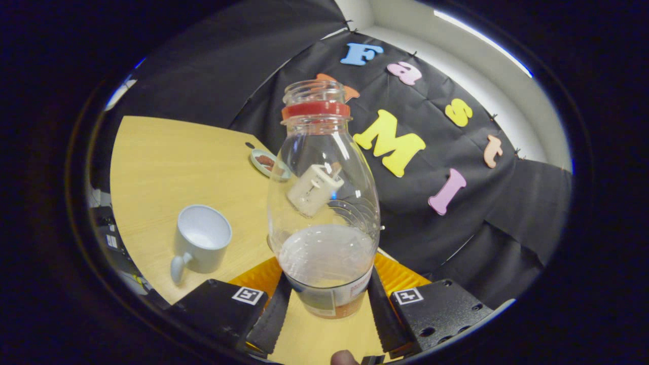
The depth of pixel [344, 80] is 33.1 inches.
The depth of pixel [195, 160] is 15.1 inches.
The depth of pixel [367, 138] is 33.2 inches.
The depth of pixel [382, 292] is 3.0 inches.
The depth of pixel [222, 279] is 7.5 inches.
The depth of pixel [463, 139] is 30.3 inches.
